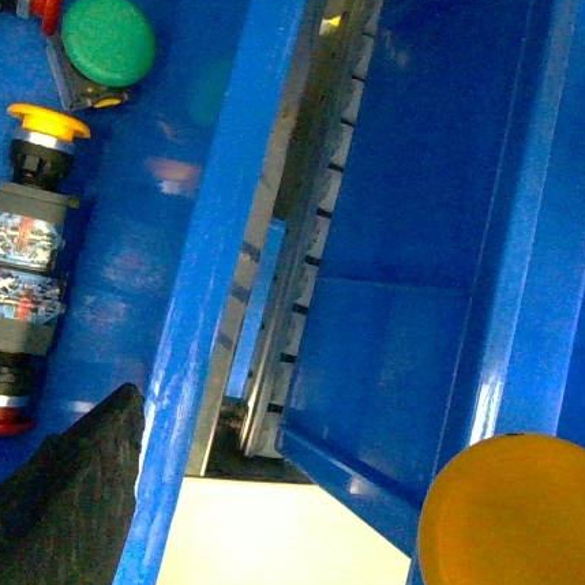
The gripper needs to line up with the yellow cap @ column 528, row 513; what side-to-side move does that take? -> Right 2.4 cm
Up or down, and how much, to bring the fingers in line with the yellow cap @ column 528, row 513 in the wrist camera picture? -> Down 0.2 cm
